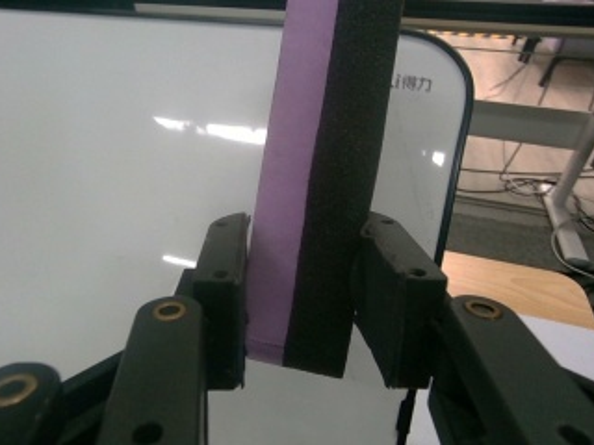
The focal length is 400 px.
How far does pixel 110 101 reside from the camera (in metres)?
0.188

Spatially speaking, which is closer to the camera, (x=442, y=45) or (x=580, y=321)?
(x=442, y=45)

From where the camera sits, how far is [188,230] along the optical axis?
7.17 inches

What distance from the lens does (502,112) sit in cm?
160.4

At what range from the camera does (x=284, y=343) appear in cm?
9.8

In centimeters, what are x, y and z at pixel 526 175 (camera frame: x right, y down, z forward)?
(105.9, -22.0, 195.6)

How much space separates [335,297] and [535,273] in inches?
17.34

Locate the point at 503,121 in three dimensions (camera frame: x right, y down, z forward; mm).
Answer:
(795, -391, 1623)

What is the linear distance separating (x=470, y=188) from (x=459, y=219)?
276 millimetres

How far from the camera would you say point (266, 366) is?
0.171 m

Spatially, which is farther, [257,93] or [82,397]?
[257,93]

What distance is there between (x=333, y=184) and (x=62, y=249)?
0.164 m

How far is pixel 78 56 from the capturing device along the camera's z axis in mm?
190

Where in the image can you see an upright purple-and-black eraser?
(318, 186)

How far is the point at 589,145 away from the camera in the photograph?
1.585 meters

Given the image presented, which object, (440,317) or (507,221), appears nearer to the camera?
(440,317)

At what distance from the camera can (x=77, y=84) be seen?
0.191 metres
